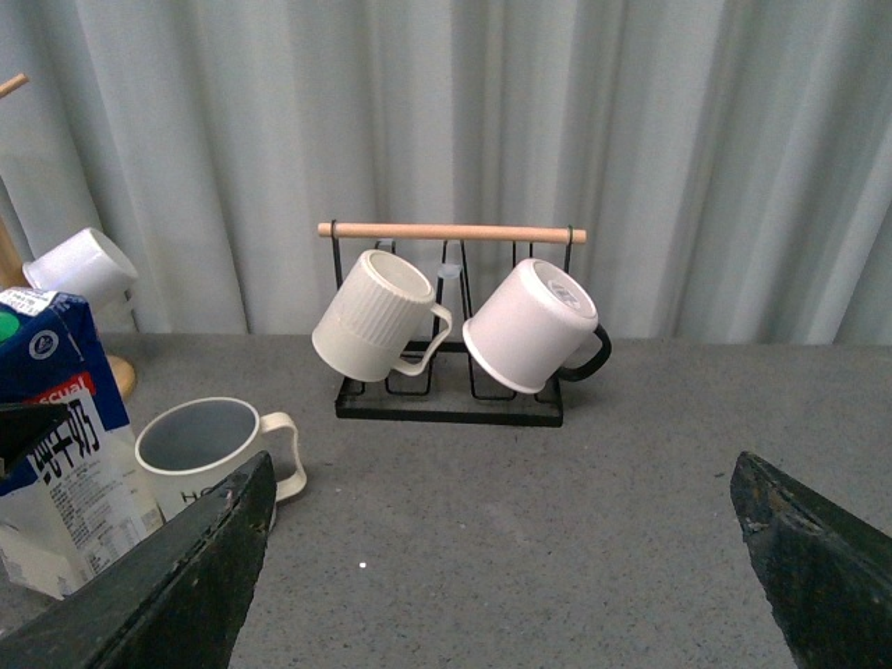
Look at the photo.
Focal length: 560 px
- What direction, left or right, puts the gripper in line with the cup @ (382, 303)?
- left
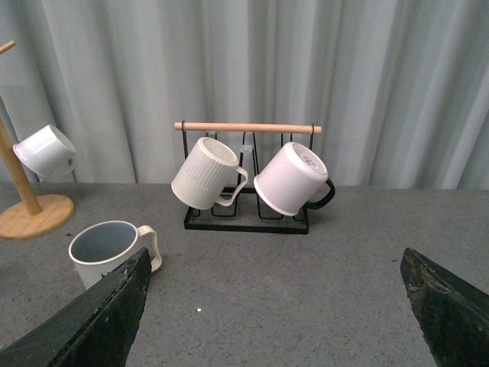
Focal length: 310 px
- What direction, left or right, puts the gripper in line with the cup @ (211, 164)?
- left
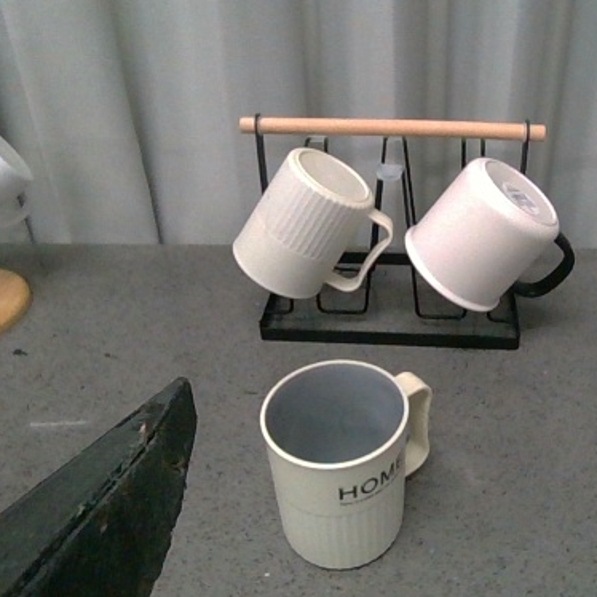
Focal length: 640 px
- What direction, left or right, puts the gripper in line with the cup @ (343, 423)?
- left
